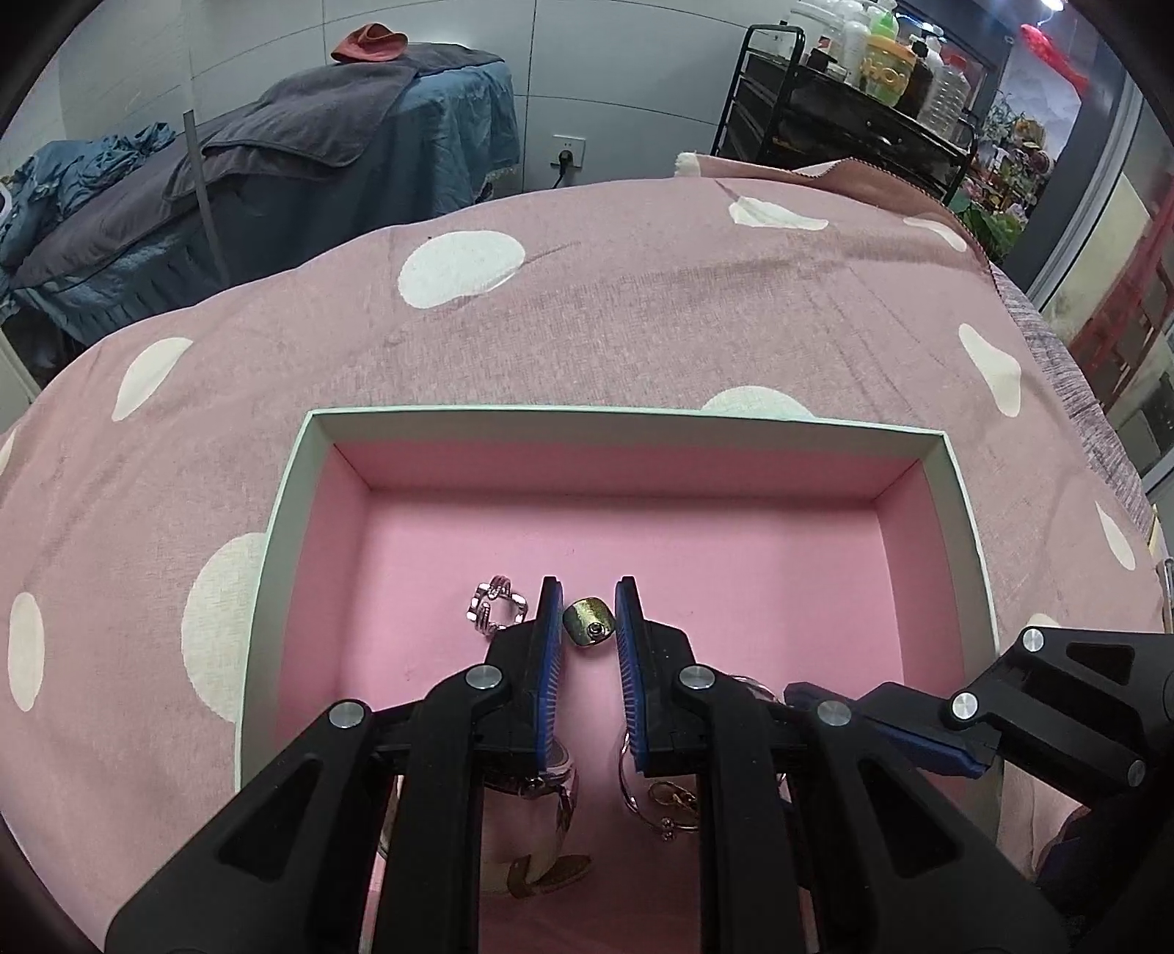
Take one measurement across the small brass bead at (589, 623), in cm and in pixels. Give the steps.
Physical span ≈ 1.4 cm
Opposite edges: (578, 600), (599, 644)
Span in the image = √((599 − 578)² + (644 − 600)²) = 49 px
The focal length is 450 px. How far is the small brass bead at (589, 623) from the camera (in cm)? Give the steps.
Depth = focal length × physical span ÷ span in the image = 450 × 1.4 ÷ 49 = 12.9 cm
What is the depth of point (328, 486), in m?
0.121
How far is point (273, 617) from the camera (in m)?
0.091
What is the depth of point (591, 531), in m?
0.148
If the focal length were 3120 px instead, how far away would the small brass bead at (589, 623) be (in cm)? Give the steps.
Depth = focal length × physical span ÷ span in the image = 3120 × 1.4 ÷ 49 = 89.1 cm
